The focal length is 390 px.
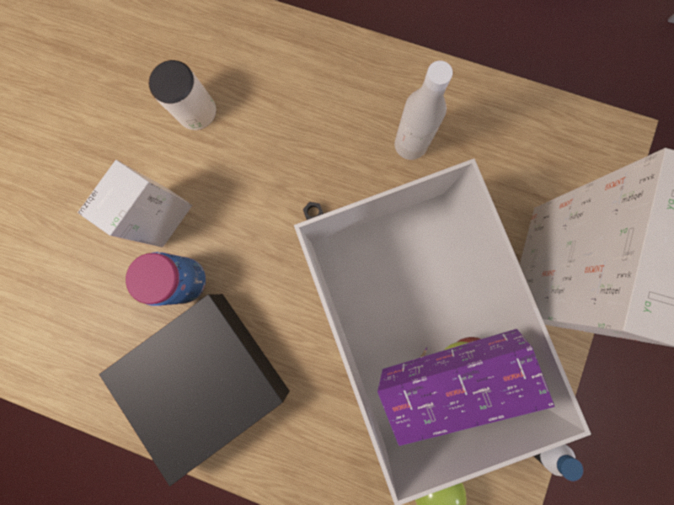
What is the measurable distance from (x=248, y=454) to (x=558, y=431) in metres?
0.479

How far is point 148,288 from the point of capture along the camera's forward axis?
1.892 feet

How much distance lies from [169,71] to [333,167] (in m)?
0.306

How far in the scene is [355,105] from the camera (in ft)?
2.349

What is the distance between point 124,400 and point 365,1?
5.645ft

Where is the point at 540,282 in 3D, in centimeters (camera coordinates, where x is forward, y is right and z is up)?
(58.0, 30.4, -4.5)

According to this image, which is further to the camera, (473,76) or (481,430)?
(473,76)

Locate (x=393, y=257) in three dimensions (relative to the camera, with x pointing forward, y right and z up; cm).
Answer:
(68.2, 10.0, -1.0)

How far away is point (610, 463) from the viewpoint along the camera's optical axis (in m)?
1.426

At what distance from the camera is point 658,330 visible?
14.95 inches

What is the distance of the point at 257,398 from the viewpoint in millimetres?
600

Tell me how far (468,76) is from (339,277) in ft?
1.437

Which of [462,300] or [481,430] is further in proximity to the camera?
[462,300]

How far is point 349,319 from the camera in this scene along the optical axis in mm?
675

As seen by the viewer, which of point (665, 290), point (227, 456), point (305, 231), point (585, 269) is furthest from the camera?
point (227, 456)

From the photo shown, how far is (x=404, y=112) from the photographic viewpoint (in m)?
0.573

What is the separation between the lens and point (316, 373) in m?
0.671
